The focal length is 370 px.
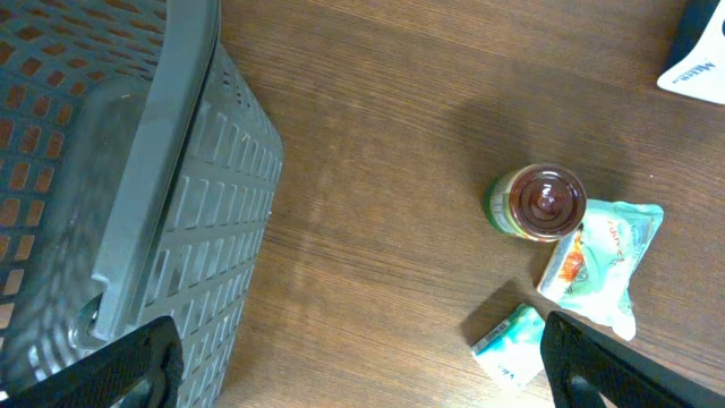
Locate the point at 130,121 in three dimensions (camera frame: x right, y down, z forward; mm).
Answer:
(-263, -94, 413)

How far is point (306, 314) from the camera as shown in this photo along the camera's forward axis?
398 millimetres

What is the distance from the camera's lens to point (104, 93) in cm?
41.2

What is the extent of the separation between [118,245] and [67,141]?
383 mm

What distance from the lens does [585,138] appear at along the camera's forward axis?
38.7cm

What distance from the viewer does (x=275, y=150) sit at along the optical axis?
356mm

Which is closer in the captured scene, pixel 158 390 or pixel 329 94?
pixel 158 390

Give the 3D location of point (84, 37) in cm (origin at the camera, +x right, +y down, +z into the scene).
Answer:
(-24.6, -14.7, 32.0)

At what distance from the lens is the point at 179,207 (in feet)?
0.574

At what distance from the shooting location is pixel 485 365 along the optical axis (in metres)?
0.362

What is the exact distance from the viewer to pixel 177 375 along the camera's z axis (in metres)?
0.095

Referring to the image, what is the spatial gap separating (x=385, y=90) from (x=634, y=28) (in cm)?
27.3

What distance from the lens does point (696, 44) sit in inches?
13.49

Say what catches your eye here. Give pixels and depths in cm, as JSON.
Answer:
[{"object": "basket", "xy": [170, 170], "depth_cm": 13.0}]

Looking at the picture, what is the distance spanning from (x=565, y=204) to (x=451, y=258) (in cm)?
12.9

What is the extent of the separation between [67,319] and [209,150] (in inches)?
14.19

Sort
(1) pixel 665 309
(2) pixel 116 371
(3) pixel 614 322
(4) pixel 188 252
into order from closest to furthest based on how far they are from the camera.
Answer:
1. (2) pixel 116 371
2. (4) pixel 188 252
3. (3) pixel 614 322
4. (1) pixel 665 309

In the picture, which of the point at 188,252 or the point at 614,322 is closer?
the point at 188,252
